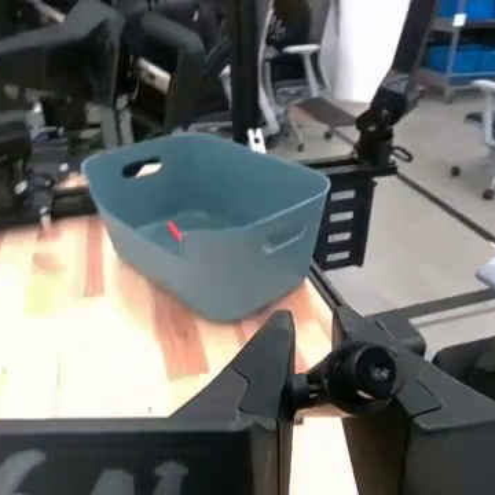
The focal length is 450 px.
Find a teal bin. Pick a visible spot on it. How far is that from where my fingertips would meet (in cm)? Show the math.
Where the fingertips would meet: at (311, 329), depth ≈ 11.0 cm
Teal bin: at (212, 206), depth ≈ 64.6 cm
Forward = object depth − fingertip depth = 64.6 − 11.0 = 53.6 cm
Right of the fingertips ≈ -9.3 cm
Down from the fingertips ≈ -8.4 cm
Total distance = √(forward² + right² + down²) = √(53.6² + (-9.3)² + (-8.4)²) = 55.0 cm
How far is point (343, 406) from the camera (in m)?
0.08
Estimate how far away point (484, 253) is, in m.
2.30
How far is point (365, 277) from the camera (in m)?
2.13
